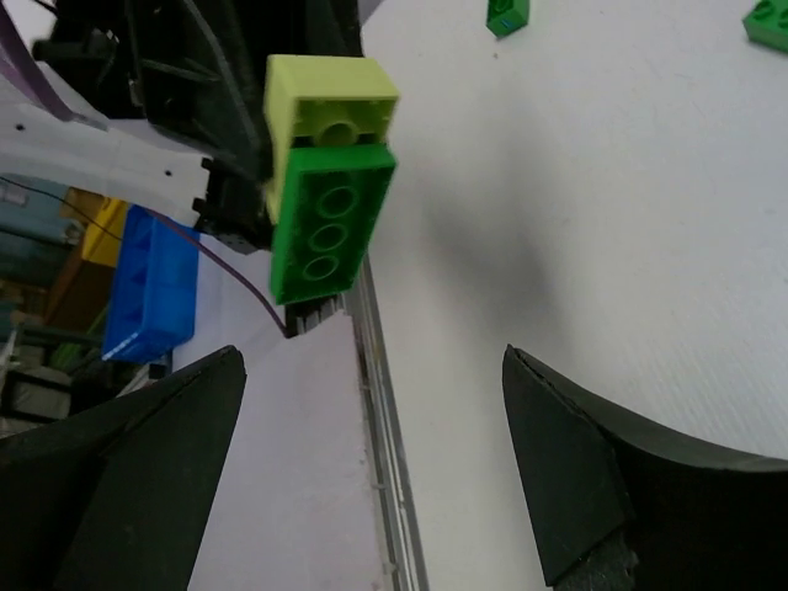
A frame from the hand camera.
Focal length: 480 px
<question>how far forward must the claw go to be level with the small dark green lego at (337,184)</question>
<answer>approximately 2.9 centimeters</answer>
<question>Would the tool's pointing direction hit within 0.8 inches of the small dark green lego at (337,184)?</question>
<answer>no</answer>
